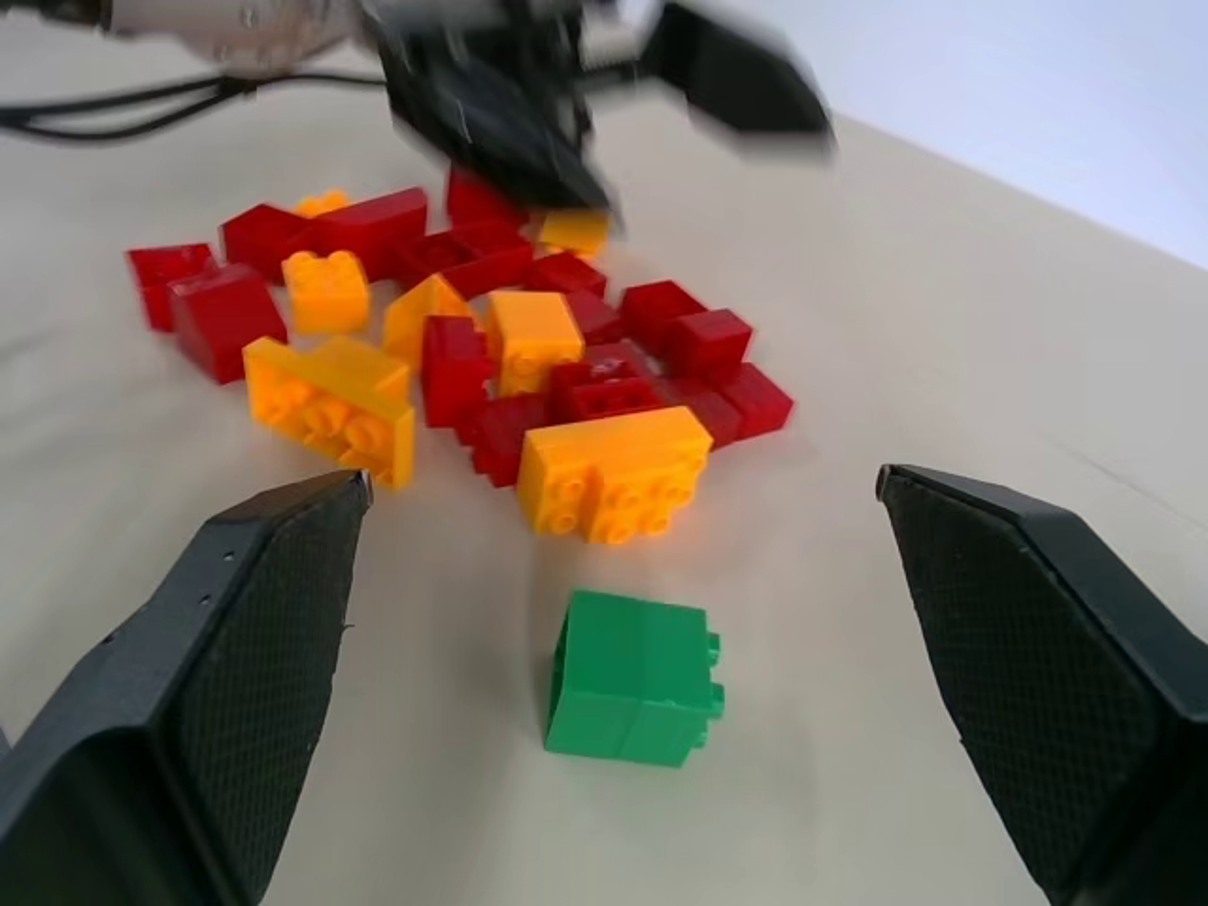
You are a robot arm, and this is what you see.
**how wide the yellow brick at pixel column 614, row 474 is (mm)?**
41 mm.

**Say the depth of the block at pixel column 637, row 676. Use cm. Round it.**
18 cm.

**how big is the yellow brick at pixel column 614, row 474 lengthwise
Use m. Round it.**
0.06 m.

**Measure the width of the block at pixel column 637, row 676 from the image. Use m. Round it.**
0.04 m.

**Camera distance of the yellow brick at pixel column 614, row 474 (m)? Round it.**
0.23 m.

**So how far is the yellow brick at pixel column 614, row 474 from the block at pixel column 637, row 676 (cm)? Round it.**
7 cm.

